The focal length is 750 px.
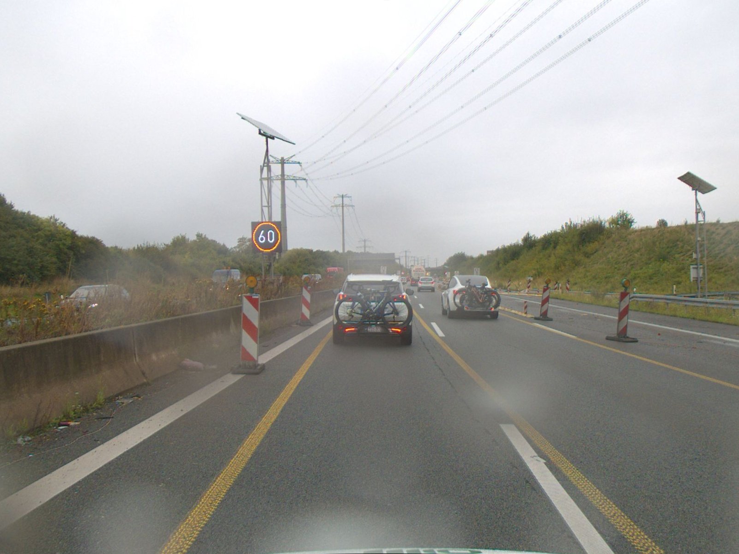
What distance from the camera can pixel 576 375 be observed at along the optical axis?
38.6ft

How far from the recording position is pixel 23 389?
7223 mm

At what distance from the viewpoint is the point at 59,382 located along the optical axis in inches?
312

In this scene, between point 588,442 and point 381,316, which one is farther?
point 381,316

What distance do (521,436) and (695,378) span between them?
545cm

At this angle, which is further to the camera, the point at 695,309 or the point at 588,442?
the point at 695,309

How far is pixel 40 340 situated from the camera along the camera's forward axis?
28.1 ft

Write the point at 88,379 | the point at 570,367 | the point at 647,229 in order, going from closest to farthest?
1. the point at 88,379
2. the point at 570,367
3. the point at 647,229

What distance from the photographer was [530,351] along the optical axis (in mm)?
15595

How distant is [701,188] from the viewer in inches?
1451

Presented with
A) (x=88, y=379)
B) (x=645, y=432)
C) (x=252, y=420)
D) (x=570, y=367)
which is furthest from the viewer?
(x=570, y=367)

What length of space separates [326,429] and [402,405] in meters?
1.68

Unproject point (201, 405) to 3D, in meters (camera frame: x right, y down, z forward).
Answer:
(-2.00, 1.46, 8.92)

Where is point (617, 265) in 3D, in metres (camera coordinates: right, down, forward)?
(25.15, -1.15, 75.20)

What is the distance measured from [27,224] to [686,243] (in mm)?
60023

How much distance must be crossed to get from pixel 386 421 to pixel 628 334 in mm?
14128

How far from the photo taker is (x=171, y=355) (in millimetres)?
11719

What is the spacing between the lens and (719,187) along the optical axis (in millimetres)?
34865

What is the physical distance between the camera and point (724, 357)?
14544mm

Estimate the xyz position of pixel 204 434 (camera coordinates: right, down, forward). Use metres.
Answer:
(-1.59, 1.45, 7.26)

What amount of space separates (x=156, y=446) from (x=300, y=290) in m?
21.6

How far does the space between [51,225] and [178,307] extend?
62884 mm

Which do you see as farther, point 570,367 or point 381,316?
point 381,316
